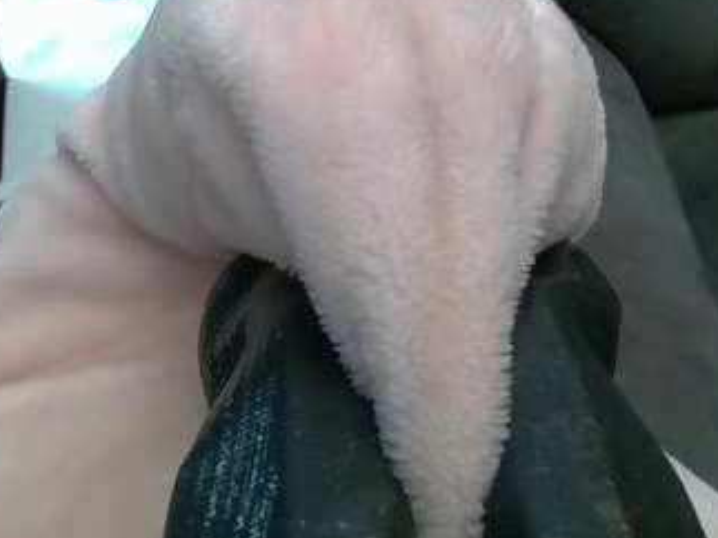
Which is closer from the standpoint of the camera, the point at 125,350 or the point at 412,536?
the point at 412,536

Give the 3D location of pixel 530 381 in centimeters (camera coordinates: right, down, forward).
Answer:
(1.2, 0.8, 6.4)

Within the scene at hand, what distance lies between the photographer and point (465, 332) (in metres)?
0.06

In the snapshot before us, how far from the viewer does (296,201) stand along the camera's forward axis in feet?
0.22

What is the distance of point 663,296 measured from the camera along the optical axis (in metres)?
0.47

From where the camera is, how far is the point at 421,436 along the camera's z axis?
0.06 meters

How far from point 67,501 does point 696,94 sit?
76.5 cm

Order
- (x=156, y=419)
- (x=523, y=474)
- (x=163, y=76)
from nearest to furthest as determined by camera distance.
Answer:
1. (x=523, y=474)
2. (x=163, y=76)
3. (x=156, y=419)

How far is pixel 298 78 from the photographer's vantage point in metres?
0.07

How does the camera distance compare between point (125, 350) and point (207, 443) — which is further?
point (125, 350)

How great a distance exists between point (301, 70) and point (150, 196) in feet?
0.13

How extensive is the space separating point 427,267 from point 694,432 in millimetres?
374

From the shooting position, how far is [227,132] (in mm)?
74

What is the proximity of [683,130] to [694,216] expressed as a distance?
137 millimetres

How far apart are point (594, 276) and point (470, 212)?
23mm

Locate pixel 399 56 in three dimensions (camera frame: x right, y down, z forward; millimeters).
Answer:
(3, -17, 71)

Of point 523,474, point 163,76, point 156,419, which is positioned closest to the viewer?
point 523,474

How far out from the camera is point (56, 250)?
12.1cm

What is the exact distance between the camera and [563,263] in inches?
3.18

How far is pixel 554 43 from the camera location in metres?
0.08

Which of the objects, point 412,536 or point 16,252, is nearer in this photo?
point 412,536

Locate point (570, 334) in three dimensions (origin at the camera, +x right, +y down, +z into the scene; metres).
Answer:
(0.016, 0.005, 0.069)

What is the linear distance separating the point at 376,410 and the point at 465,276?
11mm
